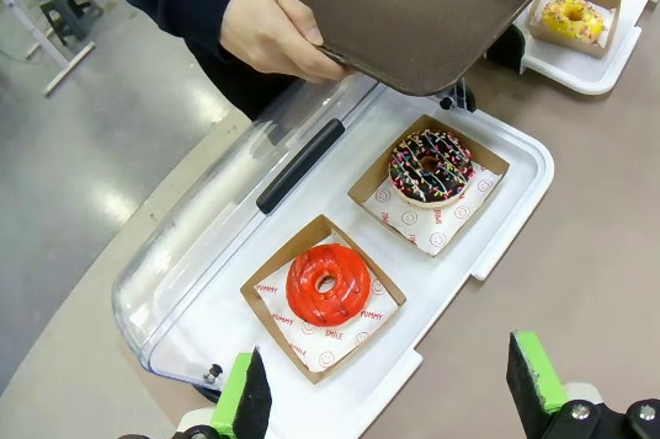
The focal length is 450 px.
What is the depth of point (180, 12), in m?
0.373
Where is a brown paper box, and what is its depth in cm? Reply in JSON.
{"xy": [320, 228], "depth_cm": 49.9}
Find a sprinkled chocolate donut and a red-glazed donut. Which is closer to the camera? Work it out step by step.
Sprinkled chocolate donut: pixel (430, 169), depth ~ 49.6 cm
Red-glazed donut: pixel (325, 308), depth ~ 44.9 cm
Comparison: 44.9 < 49.6
Answer: red-glazed donut
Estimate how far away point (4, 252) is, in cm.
187.4
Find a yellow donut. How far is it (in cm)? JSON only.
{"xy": [571, 17], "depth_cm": 57.6}
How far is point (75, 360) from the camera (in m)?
1.515
